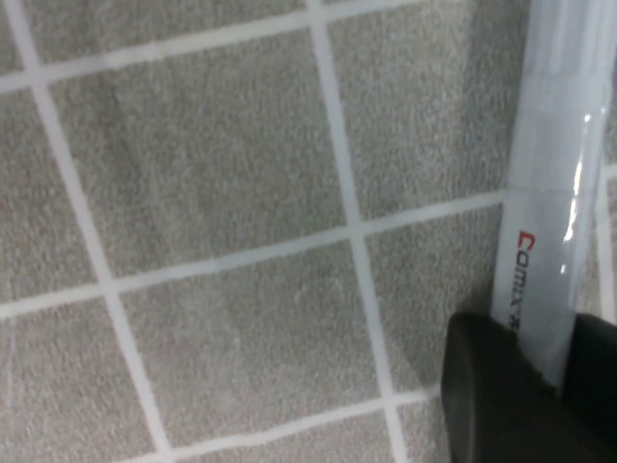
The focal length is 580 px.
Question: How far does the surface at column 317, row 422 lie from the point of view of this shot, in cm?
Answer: Around 12.4 cm.

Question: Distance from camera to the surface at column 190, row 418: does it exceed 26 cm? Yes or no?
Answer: No

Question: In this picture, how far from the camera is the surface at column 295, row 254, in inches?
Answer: About 4.5 in from the camera.

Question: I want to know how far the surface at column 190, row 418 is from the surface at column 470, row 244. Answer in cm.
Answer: Close to 6.7 cm.

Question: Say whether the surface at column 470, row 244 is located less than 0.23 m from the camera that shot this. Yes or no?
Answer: Yes

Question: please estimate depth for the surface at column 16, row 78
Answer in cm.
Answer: Maybe 9.9 cm.

